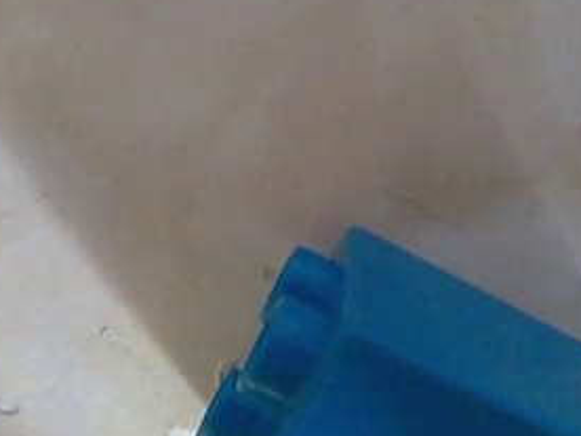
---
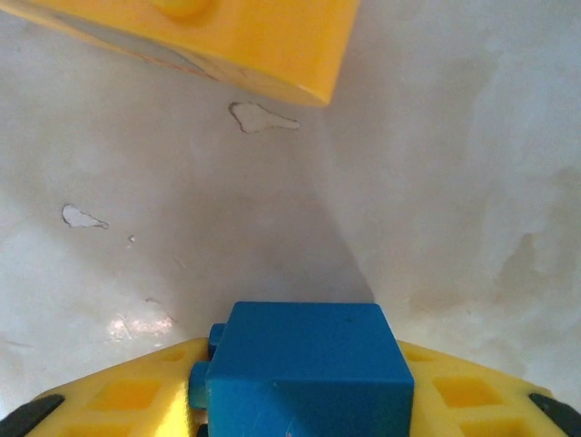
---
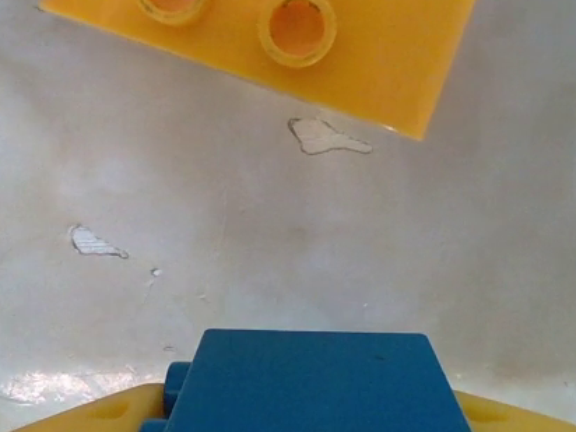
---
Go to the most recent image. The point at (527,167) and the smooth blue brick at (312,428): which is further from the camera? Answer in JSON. {"result": "point at (527,167)"}
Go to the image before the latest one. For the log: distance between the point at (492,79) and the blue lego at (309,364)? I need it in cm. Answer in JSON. {"result_cm": 7.5}
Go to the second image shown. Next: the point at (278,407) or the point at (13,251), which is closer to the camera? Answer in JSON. {"result": "point at (278,407)"}
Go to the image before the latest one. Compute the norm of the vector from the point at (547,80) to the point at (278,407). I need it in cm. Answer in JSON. {"result_cm": 9.2}
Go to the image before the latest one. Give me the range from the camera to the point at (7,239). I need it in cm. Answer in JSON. {"result_cm": 9.3}
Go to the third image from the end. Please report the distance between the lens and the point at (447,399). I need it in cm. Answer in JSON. {"result_cm": 6.5}
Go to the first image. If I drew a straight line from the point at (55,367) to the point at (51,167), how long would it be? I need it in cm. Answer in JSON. {"result_cm": 2.5}
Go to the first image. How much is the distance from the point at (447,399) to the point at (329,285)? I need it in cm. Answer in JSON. {"result_cm": 1.9}
